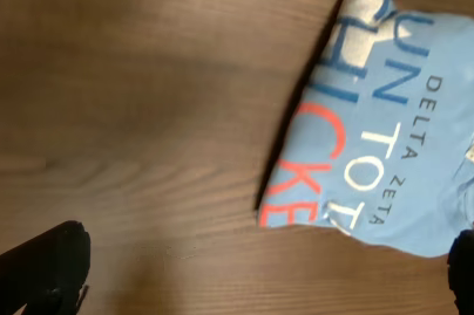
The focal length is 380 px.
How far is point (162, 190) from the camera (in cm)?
32.0
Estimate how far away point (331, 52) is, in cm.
29.6
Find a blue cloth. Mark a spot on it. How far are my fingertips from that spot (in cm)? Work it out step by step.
Where the fingertips would meet: at (269, 243), depth: about 9.5 cm
Blue cloth: at (424, 80), depth: about 30.4 cm
Ahead = object depth - fingertip depth = 30.4 - 9.5 = 20.9 cm
Right of the fingertips: about 12.2 cm
Down from the fingertips: about -5.7 cm
Straight-line distance = sqrt(ahead^2 + right^2 + down^2) = sqrt(20.9^2 + 12.2^2 + (-5.7)^2) = 24.9 cm
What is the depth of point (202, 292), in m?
0.360
